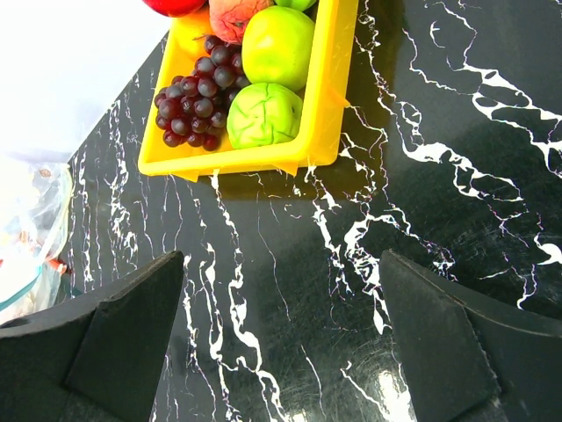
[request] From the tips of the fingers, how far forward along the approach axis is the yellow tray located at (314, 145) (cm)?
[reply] That'd be 12 cm.
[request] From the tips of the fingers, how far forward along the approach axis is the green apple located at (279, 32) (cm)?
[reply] That'd be 22 cm.
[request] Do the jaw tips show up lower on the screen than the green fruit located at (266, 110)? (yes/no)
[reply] Yes.
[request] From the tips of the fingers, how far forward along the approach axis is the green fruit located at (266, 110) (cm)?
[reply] That'd be 16 cm.
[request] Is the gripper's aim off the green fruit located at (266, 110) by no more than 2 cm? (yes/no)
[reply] No
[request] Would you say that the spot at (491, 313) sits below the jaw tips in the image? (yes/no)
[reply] Yes.
